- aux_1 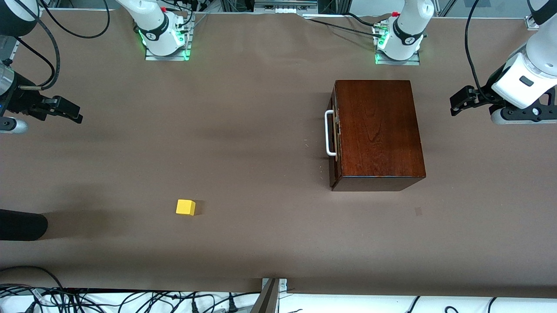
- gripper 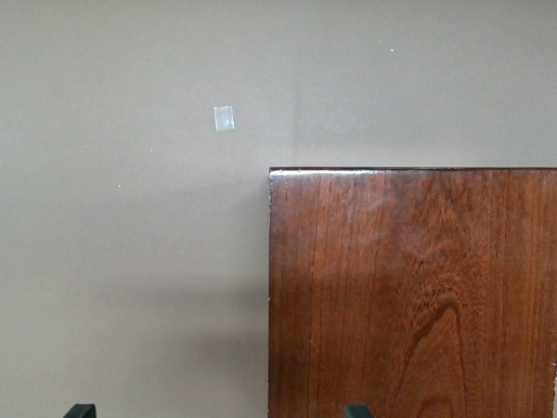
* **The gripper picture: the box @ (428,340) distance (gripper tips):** 26 cm
